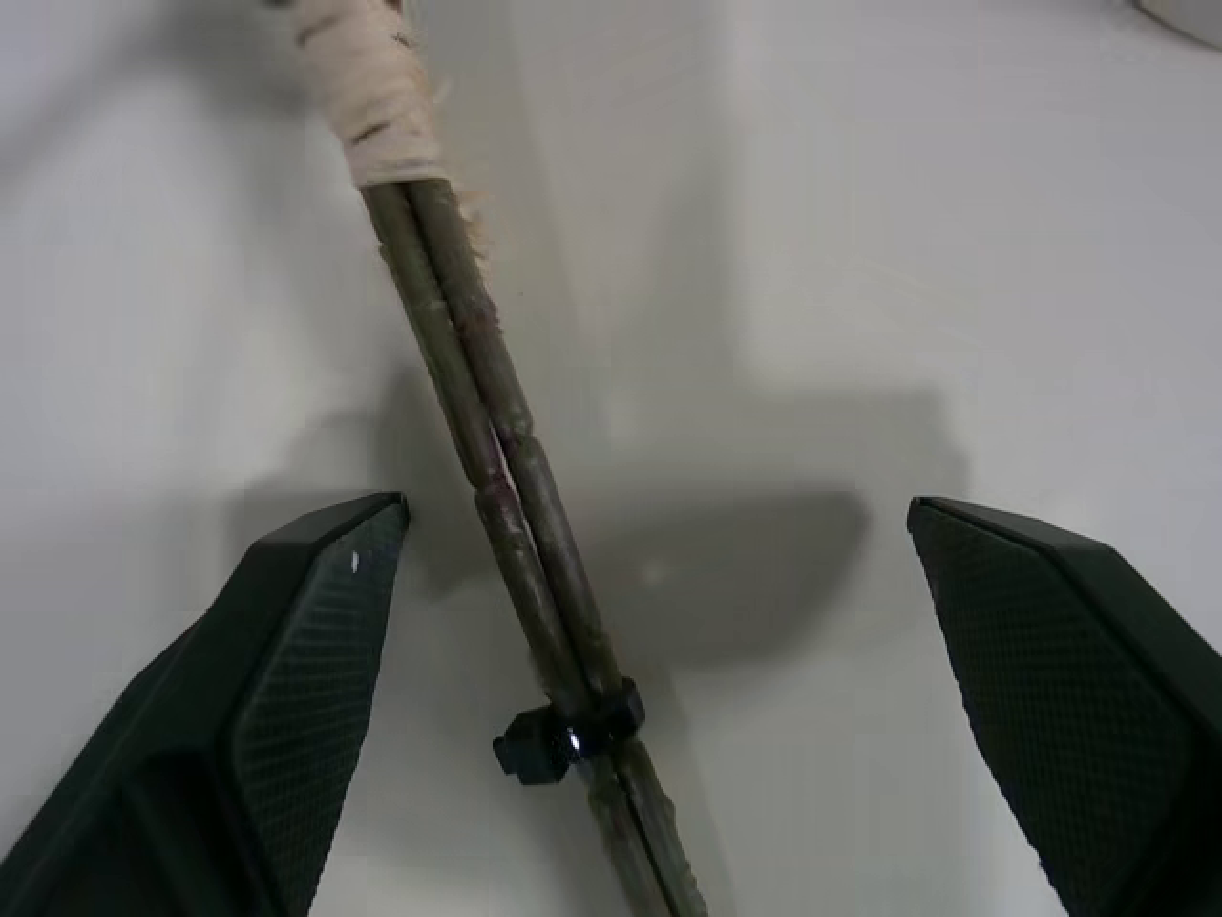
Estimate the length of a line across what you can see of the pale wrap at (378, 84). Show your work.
True size ≈ 1.2 cm
Endpoints: (318, 102), (422, 72)
Apparent size = √((422 − 318)² + (102 − 72)²) = 108 px
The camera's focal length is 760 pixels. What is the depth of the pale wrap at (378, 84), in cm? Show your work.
Distance = focal length × true size / apparent size = 760 × 1.2 / 108 = 8.4 cm
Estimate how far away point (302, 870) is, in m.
0.067
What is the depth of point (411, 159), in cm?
8.2
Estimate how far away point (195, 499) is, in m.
0.104
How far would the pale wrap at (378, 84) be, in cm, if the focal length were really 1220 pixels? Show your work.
Distance = focal length × true size / apparent size = 1220 × 1.2 / 108 = 13.6 cm
